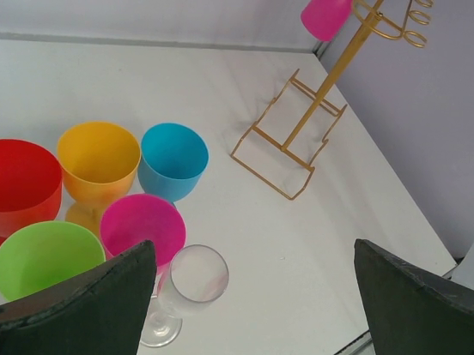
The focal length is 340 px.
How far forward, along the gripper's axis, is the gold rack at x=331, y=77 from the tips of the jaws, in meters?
0.408 meters
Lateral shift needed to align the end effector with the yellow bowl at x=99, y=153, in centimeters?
18.9 centimeters to the left
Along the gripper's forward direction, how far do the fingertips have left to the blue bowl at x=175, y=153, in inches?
10.1 inches
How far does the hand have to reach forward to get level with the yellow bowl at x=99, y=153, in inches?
8.8 inches
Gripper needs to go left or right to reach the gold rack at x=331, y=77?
right
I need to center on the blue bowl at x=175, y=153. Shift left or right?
left
